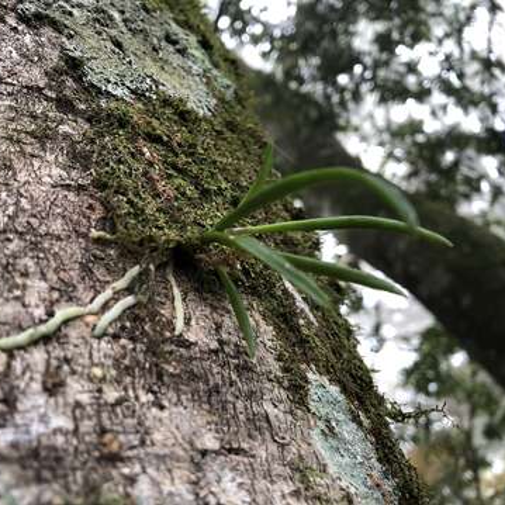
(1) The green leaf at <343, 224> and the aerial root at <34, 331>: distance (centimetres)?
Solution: 9.6 cm or so.
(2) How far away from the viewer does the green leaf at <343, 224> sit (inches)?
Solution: About 11.9 in from the camera.
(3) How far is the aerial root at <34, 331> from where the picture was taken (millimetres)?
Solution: I'd say 252 mm.
